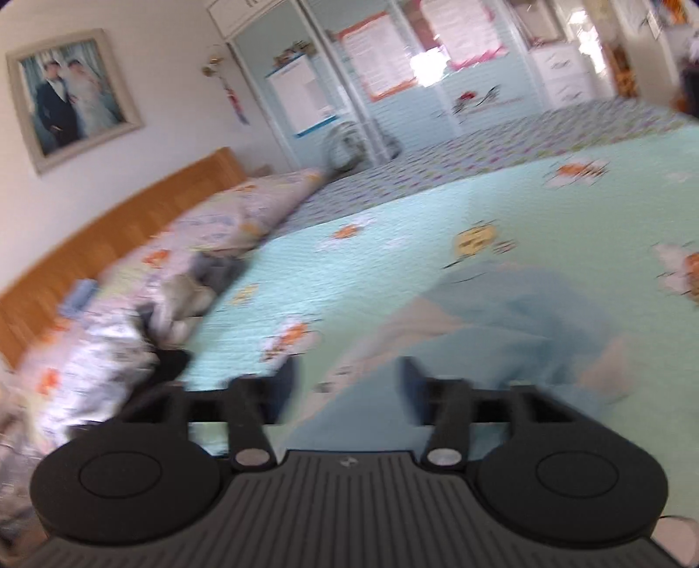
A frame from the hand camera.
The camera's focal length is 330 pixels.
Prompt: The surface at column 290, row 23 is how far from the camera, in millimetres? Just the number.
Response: 1929

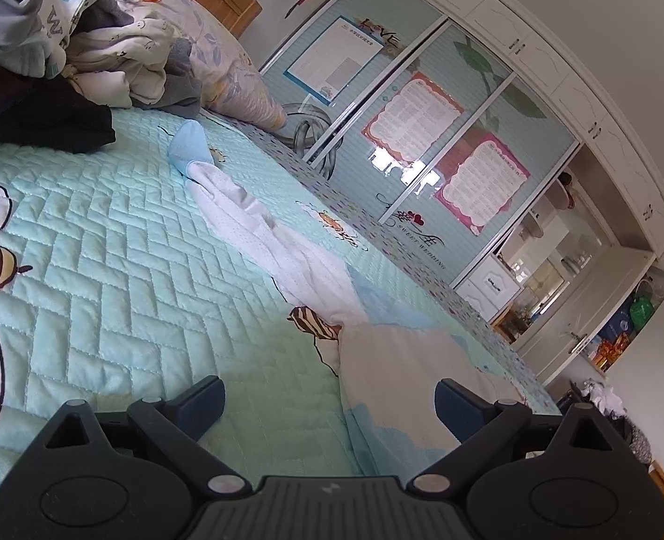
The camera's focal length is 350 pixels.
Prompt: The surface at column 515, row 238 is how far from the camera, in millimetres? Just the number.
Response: 2867

